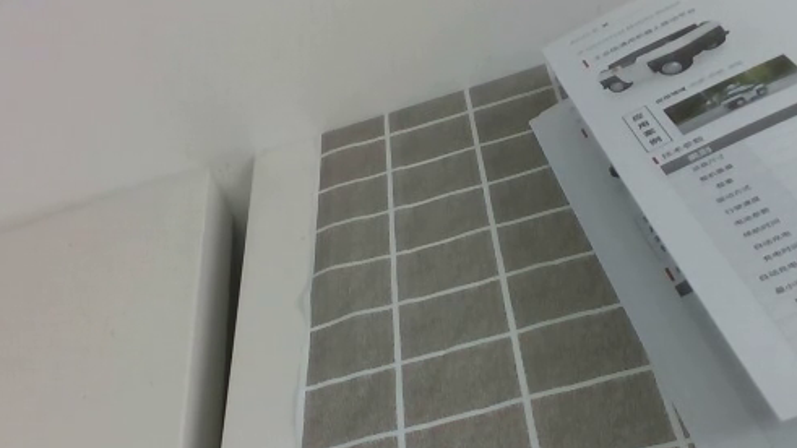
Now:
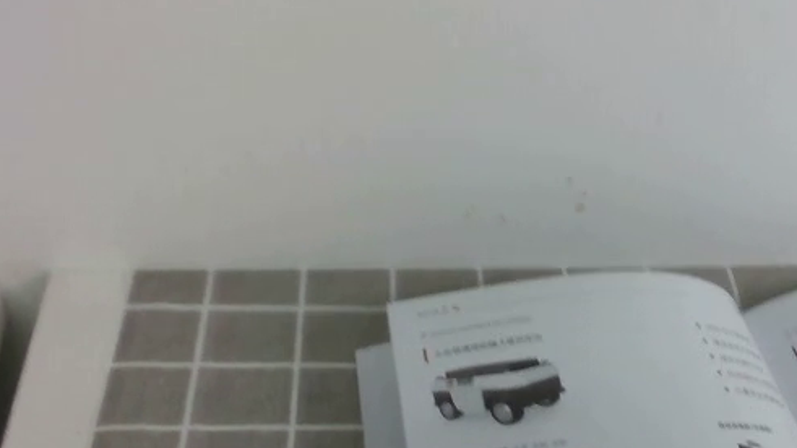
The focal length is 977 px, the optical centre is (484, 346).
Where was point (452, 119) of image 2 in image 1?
out of view
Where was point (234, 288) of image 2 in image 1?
[409, 117]
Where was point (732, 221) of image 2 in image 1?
out of view
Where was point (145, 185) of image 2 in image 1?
[300, 29]
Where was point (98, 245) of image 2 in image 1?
[283, 114]
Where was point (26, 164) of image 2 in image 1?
[201, 41]
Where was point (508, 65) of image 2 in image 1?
out of view
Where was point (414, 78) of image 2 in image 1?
out of view
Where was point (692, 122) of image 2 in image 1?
out of view
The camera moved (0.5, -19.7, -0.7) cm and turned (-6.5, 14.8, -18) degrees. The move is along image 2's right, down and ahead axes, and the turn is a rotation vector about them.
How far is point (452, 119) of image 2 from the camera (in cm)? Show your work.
In image 1: out of view, so can't triangulate
Depth by eye: about 47.6 cm
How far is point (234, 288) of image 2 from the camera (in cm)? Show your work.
In image 1: (409, 117)
Lens distortion: small
Corrected for the turn = (409, 117) rotated by (6.5, -14.8, 18) degrees = (242, -71)
Parallax in y = -71 - 288 = -359 px
Pixels from centre = -71 - 346 = -417 px
Depth = (focal length * move down - pixels from centre * move ahead) / parallax = (977 * (-19.7) - (-417) * (-0.7)) / (-359) = (-19246.9 - 291.9) / (-359) = -19538.8 / (-359) = 54.4 cm
